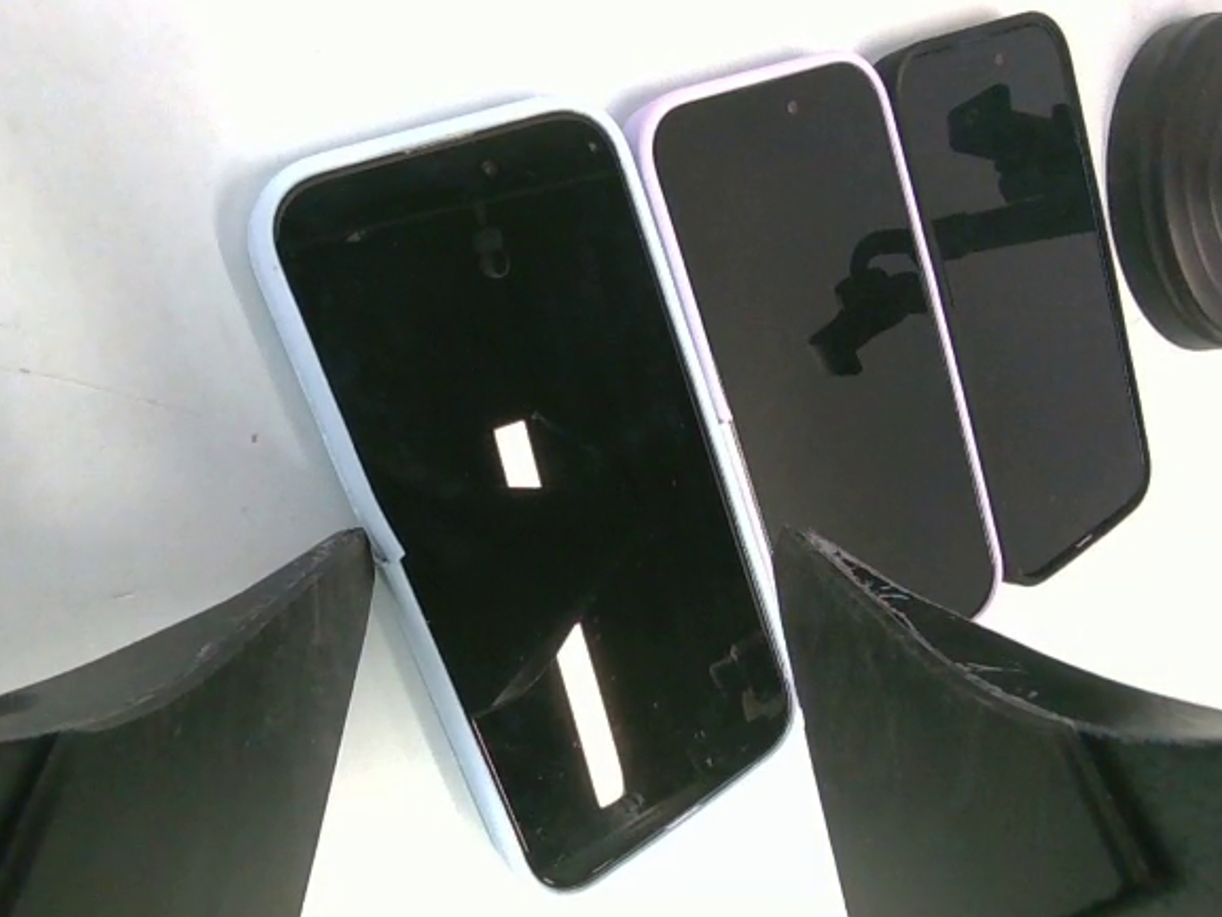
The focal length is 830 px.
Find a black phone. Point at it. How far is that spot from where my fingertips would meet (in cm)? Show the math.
Where the fingertips would meet: at (570, 530), depth: about 14.9 cm
Black phone: at (1019, 278), depth: about 22.3 cm
Forward = object depth - fingertip depth = 22.3 - 14.9 = 7.4 cm
Right of the fingertips: about 12.1 cm
Down from the fingertips: about -6.0 cm
Total distance = sqrt(forward^2 + right^2 + down^2) = sqrt(7.4^2 + 12.1^2 + (-6.0)^2) = 15.4 cm
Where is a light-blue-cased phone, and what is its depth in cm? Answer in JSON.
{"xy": [530, 490], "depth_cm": 15.6}
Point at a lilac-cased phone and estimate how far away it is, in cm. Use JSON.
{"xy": [818, 318], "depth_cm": 18.9}
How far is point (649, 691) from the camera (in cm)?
17.1
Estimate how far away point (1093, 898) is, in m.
0.061
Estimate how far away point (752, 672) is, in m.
0.185
